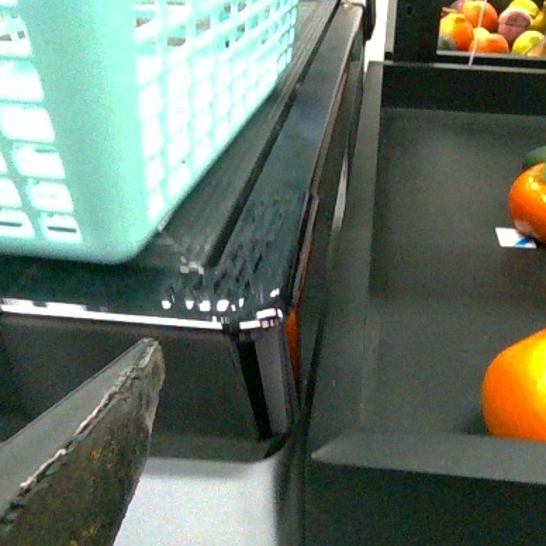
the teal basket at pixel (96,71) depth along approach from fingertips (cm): 8.0
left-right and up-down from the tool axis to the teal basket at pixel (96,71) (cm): 7.4 to the left, then 3.3 up
